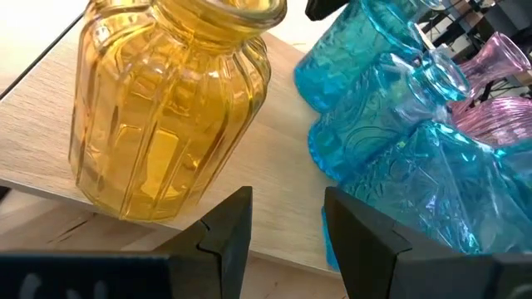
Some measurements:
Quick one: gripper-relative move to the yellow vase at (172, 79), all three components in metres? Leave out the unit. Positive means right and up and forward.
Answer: (-0.035, 0.049, -0.023)
